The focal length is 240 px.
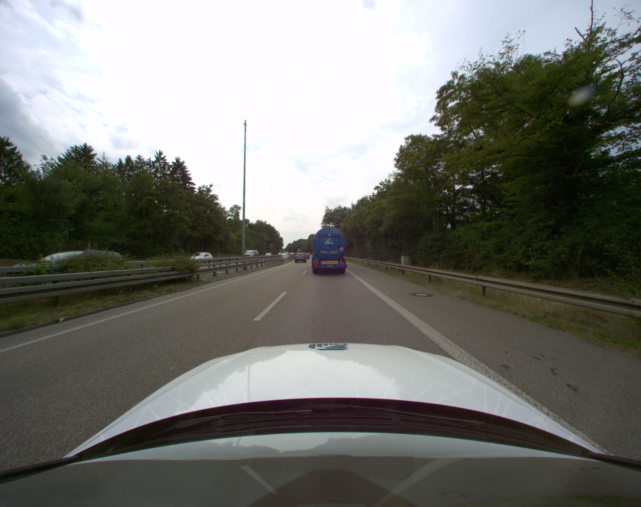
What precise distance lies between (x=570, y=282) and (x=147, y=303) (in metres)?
14.4

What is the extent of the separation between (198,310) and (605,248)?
474 inches

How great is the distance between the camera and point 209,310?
661 centimetres

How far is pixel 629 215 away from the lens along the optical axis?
7083mm

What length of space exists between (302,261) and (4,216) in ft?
95.7

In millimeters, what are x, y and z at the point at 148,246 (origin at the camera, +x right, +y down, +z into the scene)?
(-24522, -757, 33317)

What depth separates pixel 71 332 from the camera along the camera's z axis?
4.77 m

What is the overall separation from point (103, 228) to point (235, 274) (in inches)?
1095

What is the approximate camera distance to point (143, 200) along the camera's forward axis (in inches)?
1256

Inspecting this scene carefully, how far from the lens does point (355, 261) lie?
38.7m

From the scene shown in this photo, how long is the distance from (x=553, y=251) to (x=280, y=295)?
1021 centimetres

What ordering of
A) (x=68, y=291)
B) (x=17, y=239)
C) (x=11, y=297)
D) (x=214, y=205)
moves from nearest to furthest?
1. (x=11, y=297)
2. (x=68, y=291)
3. (x=17, y=239)
4. (x=214, y=205)

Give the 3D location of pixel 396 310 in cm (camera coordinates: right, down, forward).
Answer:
(191, 153, 642)

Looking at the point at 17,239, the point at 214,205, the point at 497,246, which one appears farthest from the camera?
the point at 214,205

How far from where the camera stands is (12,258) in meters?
18.3

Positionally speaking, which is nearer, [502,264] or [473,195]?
[502,264]

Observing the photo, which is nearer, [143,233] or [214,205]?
[143,233]

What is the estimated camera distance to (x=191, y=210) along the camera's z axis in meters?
44.5

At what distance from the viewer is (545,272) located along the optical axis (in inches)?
373

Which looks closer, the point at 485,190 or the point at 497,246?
the point at 497,246

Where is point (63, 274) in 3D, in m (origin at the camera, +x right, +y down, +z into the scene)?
(-8.40, 0.73, 7.72)

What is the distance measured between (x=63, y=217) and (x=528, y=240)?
35150 millimetres

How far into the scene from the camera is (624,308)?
4094 millimetres
